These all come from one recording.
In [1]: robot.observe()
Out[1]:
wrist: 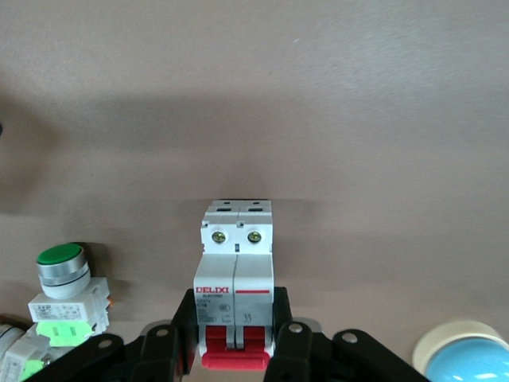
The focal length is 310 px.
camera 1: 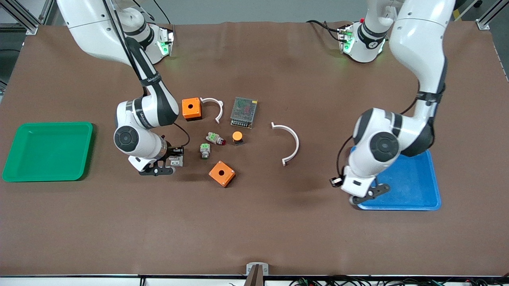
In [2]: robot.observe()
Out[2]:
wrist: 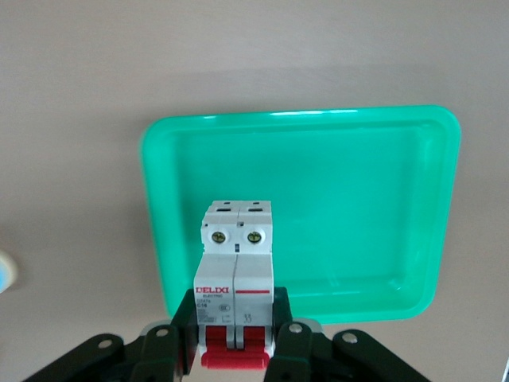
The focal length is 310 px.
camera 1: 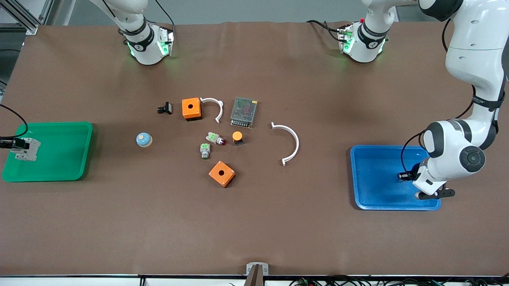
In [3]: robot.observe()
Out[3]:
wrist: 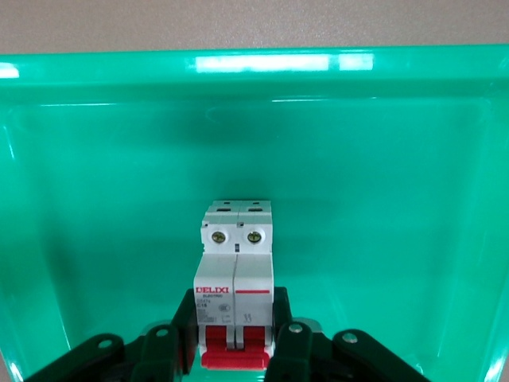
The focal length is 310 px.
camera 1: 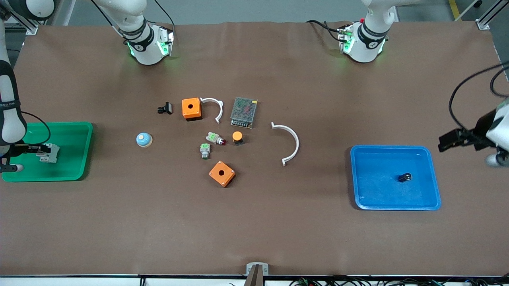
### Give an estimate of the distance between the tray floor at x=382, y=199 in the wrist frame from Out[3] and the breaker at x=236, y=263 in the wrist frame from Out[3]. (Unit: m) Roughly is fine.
~0.10 metres

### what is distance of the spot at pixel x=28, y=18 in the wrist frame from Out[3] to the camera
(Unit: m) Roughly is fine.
~0.16 metres

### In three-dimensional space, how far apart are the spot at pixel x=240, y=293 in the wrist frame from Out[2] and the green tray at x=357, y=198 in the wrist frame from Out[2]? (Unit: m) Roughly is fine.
~0.26 metres

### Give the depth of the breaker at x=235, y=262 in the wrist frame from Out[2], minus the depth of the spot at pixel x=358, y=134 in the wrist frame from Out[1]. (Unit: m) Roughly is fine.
-0.03 metres

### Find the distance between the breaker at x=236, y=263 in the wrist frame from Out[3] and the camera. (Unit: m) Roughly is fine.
~0.15 metres

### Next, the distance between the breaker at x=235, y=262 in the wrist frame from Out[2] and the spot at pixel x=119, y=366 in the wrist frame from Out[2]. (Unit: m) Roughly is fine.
~0.06 metres

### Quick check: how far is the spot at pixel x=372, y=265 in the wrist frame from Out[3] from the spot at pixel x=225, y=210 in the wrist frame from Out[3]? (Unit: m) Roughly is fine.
~0.11 metres

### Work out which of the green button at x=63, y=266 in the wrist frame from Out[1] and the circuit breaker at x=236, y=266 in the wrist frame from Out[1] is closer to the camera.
the circuit breaker

